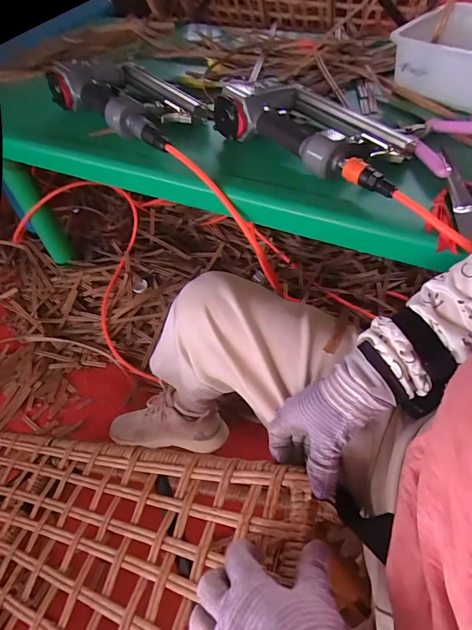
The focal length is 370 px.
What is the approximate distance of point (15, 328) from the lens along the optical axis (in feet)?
3.131

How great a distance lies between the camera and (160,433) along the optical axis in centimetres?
70.4

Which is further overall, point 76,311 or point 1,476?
point 76,311

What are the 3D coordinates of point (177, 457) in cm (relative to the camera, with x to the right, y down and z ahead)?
(-6.7, 16.1, 41.6)

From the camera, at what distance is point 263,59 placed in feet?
2.260

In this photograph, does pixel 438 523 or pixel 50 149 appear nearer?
pixel 438 523

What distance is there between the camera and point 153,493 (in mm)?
398

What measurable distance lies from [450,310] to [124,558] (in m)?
0.382

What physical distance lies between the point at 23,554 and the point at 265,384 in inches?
14.23

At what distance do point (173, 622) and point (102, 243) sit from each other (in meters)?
1.008

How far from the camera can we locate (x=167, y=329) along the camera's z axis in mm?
604

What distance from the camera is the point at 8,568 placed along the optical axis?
0.439 metres

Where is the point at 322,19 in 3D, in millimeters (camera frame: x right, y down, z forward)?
(201, -689, 854)

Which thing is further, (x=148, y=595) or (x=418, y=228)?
(x=418, y=228)

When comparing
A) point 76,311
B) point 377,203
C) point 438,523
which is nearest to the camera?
point 438,523

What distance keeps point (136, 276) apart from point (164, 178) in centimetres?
49.6

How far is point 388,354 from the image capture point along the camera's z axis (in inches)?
11.94

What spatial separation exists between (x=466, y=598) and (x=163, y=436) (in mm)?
613

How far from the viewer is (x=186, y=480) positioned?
1.266 feet

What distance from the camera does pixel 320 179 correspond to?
45.3cm

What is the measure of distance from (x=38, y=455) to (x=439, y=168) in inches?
26.82

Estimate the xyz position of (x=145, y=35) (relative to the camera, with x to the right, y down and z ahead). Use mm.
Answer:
(-203, -628, 824)

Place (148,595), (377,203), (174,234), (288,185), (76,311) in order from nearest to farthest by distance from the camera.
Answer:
(148,595), (377,203), (288,185), (76,311), (174,234)
